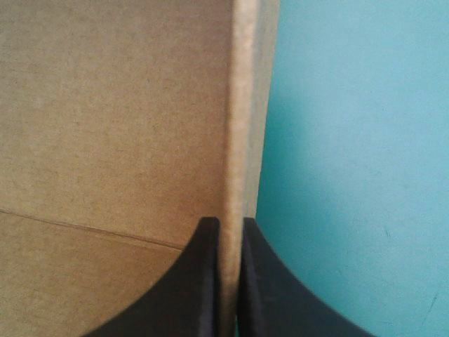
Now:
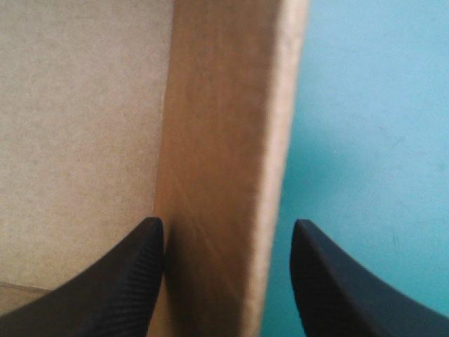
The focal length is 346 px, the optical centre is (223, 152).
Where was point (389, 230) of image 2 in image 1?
[383, 226]
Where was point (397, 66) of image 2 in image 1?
[370, 132]
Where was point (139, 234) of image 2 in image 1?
on the gripper
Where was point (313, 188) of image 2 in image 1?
[333, 202]
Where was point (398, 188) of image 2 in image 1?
[383, 199]
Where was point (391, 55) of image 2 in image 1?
[365, 127]
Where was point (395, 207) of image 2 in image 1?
[384, 211]
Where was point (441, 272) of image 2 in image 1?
[421, 252]
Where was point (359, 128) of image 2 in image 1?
[355, 165]
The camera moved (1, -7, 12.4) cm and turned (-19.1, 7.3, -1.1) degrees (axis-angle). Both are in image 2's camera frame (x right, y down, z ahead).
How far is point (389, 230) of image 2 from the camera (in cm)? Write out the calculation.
Same point in image 1: (383, 226)
Lens distortion: small
Corrected for the turn = (383, 226) rotated by (19.1, -7.3, 1.1) degrees = (330, 111)
Disparity in y = 111 − 230 = -119 px
Pixels from centre = 111 − 152 = -41 px
Depth = (focal length × move down − pixels from centre × move ahead) / disparity = (346 × (-7) − (-41) × 12.4) / (-119) = (-2422 − (-508.4)) / (-119) = -1913.6 / (-119) = 16.1 cm
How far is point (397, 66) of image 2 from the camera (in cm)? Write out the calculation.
Same point in image 1: (370, 132)
Lens distortion: small
Corrected for the turn = (370, 132) rotated by (19.1, -7.3, 1.1) degrees = (330, 16)
Disparity in x = 330 − 397 = -67 px
Pixels from centre = 330 − 223 = 107 px
Depth = (focal length × move right − pixels from centre × move ahead) / disparity = (346 × 1 − 107 × 12.4) / (-67) = (346 − 1326.8) / (-67) = -980.8 / (-67) = 14.6 cm
